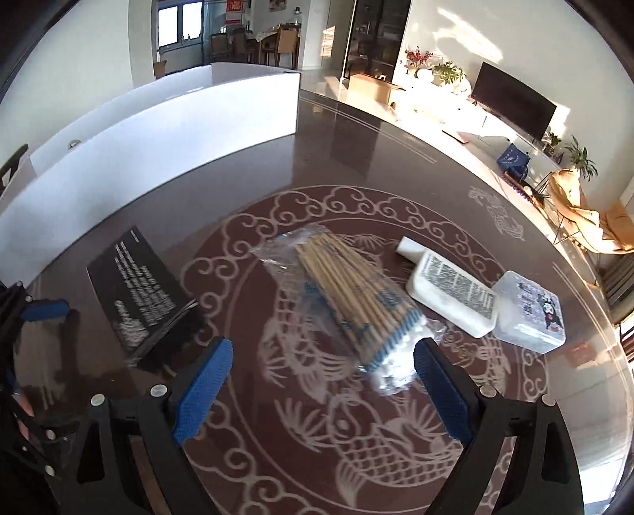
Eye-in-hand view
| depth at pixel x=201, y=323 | 16.0 cm |
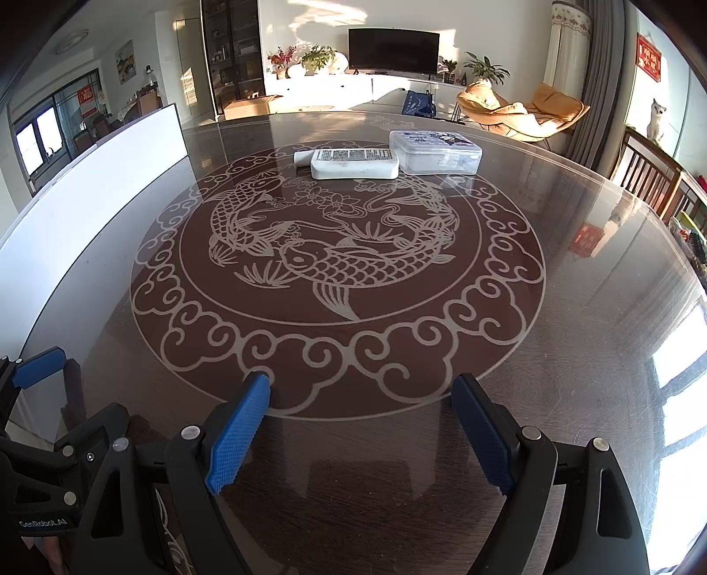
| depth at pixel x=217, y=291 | 16.9 cm |
